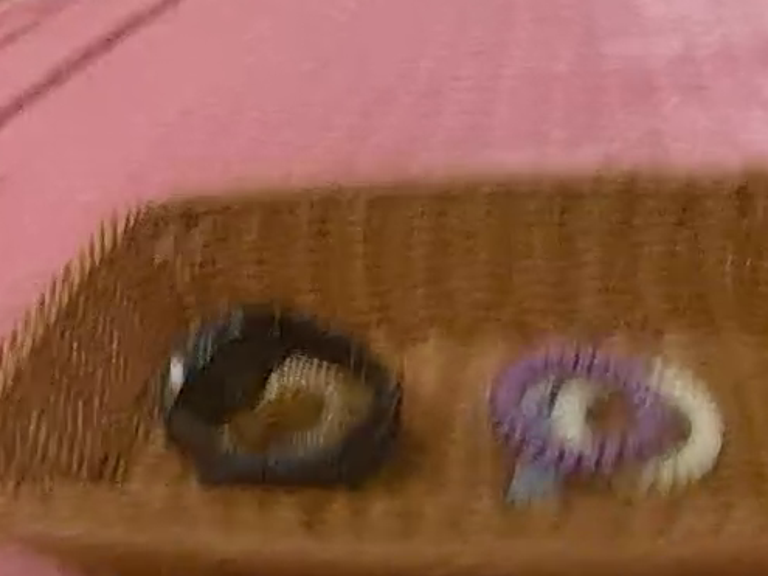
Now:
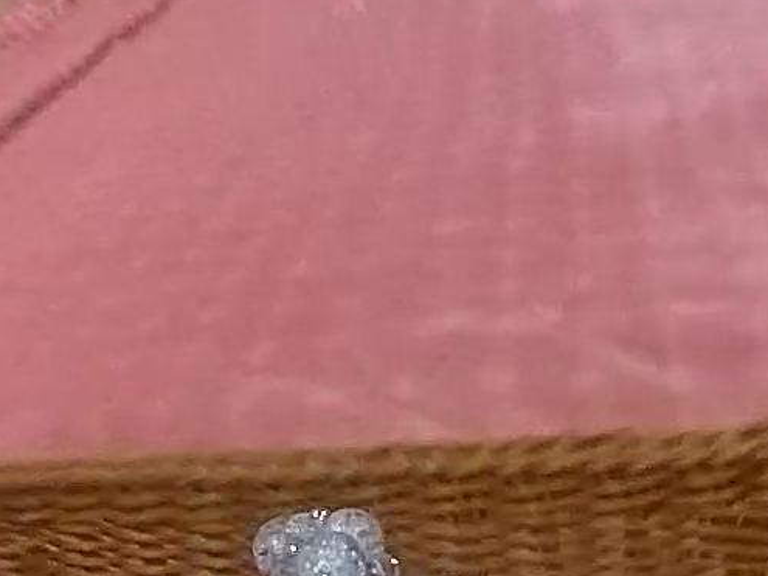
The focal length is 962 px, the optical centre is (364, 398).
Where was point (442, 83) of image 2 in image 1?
[492, 23]
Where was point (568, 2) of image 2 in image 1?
out of view
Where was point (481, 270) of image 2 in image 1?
[534, 137]
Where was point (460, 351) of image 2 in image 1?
hidden
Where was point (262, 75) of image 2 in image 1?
[332, 14]
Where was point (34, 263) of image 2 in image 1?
[145, 132]
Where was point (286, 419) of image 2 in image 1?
hidden
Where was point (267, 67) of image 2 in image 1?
[335, 9]
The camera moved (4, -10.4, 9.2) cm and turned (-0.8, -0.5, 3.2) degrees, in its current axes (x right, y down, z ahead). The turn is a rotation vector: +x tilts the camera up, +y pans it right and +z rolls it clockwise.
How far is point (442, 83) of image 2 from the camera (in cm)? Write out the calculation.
In image 1: (492, 23)
Lens distortion: too large to triangulate
Depth by eye ≈ 65.7 cm
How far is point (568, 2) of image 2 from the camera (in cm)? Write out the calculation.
In image 1: out of view, so can't triangulate
Depth by eye ≈ 77.6 cm
